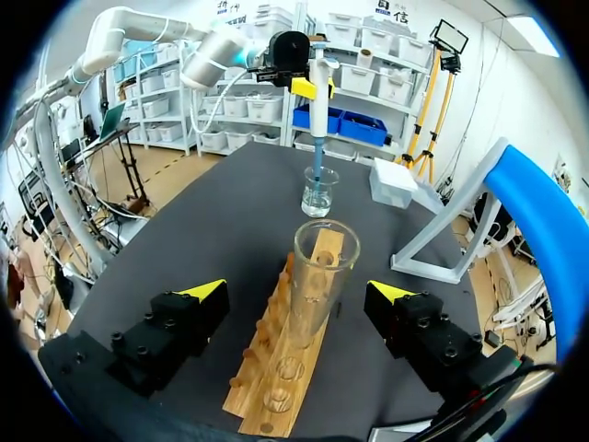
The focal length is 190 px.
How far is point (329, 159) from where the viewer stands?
0.607 meters

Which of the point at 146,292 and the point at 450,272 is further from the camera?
the point at 450,272

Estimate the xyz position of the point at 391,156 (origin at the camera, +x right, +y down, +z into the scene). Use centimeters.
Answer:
(103.0, -65.1, 190.2)

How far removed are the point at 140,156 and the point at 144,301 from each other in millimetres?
3257

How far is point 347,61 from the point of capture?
148.6 cm

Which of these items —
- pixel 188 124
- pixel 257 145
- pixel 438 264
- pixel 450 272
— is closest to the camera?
pixel 450 272

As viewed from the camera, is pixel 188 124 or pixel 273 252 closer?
pixel 273 252

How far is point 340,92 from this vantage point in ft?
4.532

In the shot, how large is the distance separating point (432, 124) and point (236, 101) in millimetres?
2118

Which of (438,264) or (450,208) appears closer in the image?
(450,208)

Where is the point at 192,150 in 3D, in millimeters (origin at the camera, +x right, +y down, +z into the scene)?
(-1491, -911, 2350)

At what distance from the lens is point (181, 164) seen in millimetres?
2040

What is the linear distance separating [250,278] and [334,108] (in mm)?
2149

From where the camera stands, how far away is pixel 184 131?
2023 millimetres

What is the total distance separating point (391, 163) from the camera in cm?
48.5

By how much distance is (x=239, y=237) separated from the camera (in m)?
0.325

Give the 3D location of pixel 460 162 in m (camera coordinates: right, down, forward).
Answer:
(2.030, -0.656, 1.728)

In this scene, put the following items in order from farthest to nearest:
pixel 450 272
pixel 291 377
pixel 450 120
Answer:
1. pixel 450 120
2. pixel 450 272
3. pixel 291 377

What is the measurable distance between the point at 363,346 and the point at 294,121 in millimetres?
1753

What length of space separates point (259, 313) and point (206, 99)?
234.3 centimetres

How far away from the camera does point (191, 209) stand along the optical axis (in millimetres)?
363

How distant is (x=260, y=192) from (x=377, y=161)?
318mm

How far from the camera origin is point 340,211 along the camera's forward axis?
1.334ft
